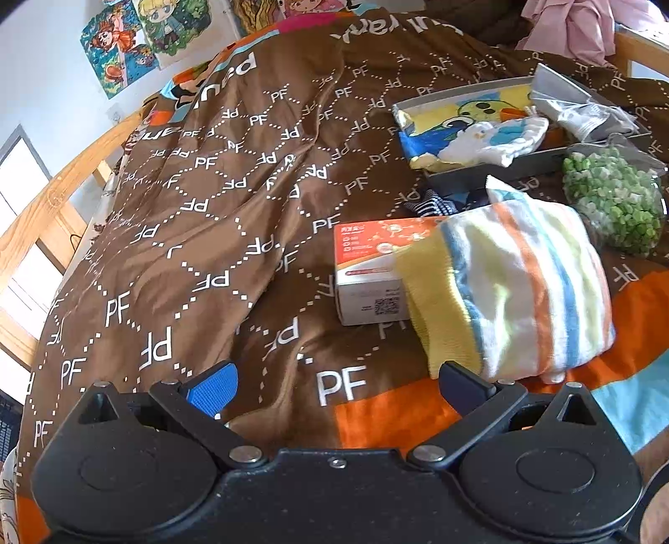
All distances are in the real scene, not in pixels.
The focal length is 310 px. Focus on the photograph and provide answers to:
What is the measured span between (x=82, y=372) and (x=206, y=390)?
7.72 inches

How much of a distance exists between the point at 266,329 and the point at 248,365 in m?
0.03

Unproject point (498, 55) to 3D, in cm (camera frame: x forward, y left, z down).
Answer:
(45.9, -33.9, -49.3)

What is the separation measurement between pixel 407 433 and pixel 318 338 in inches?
3.68

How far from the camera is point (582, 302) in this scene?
163 millimetres

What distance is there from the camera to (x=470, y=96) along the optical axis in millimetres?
447

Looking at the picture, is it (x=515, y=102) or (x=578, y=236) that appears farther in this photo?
(x=515, y=102)

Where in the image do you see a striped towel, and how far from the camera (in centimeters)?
(514, 289), 17.1 centimeters

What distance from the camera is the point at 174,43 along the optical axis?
2.467ft

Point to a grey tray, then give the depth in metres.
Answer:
(502,172), 0.300 metres

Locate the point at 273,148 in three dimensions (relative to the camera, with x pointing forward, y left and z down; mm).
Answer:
(473, 107, -231)

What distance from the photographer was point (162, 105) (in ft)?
2.36

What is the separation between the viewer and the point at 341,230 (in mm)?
265

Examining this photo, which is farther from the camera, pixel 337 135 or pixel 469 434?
pixel 337 135

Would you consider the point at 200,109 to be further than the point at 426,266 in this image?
Yes

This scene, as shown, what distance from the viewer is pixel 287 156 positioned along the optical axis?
429mm

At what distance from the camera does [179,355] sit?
8.31 inches

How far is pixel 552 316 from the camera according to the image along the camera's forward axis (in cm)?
16.2

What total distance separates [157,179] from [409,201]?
36.5 centimetres
